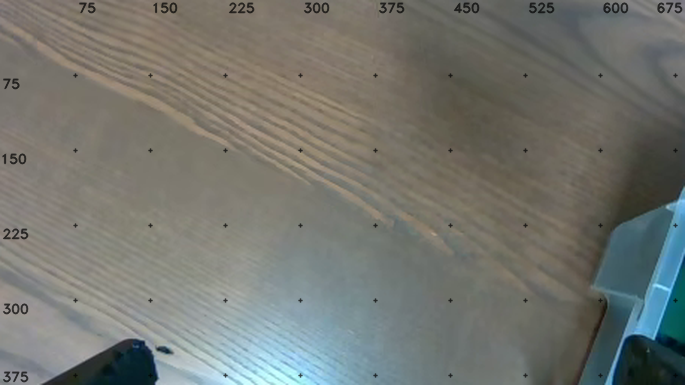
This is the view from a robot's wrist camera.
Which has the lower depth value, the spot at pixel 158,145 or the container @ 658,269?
the container @ 658,269
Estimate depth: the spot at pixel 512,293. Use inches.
16.3 inches
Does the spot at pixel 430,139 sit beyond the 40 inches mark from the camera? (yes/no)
no
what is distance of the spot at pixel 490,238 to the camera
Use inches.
16.6 inches
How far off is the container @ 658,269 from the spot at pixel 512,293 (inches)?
5.7 inches
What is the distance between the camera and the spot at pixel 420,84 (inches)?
17.8 inches
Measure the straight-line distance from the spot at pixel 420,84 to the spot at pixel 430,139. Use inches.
2.1 inches
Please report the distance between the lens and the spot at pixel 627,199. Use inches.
16.5 inches
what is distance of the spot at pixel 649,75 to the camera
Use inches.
17.1 inches
